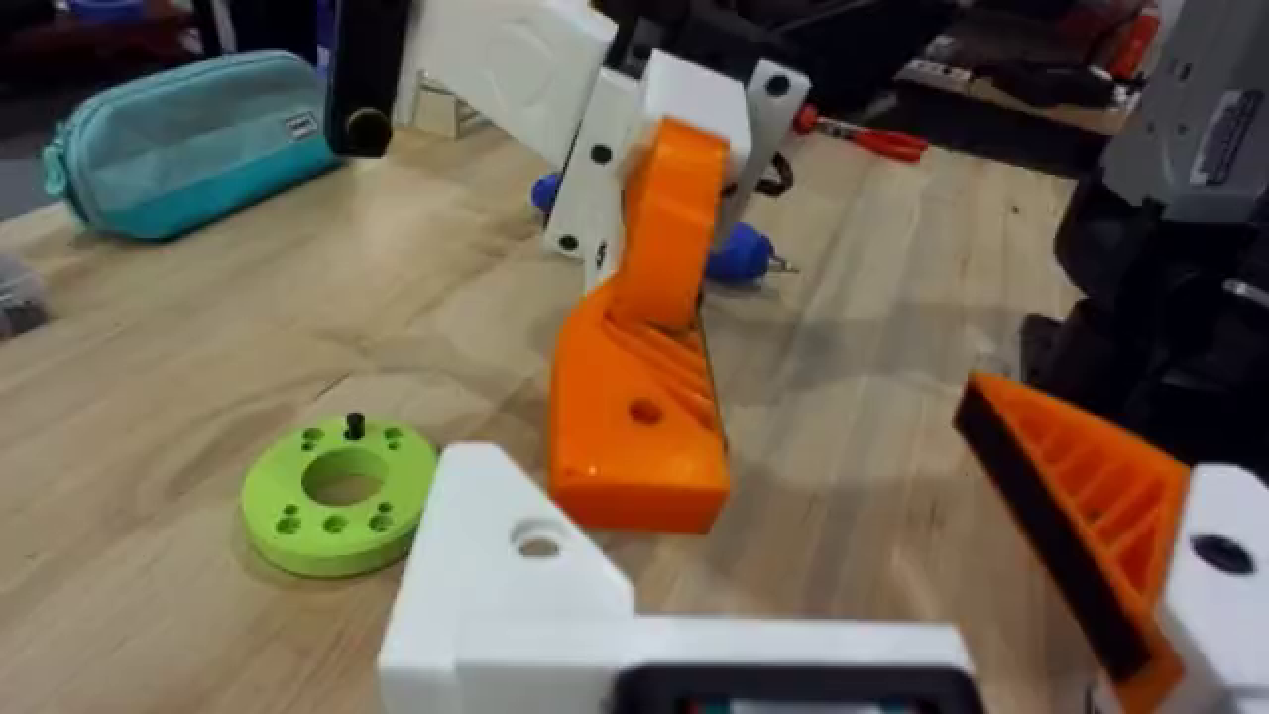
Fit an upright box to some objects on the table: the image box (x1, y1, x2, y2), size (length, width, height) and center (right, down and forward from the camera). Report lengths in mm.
1. green round disc: [240, 418, 436, 577], [82, 82, 21], [-139, 69, 342] mm

